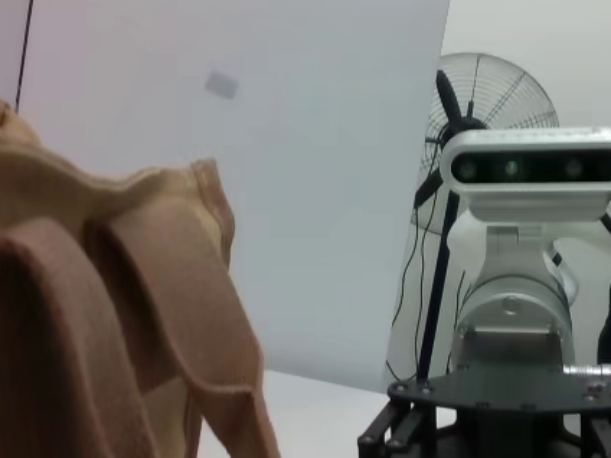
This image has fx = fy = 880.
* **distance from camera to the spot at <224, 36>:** 83.2 cm.
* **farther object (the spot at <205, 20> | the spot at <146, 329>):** The spot at <205, 20>.
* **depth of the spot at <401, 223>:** 83.3 cm.
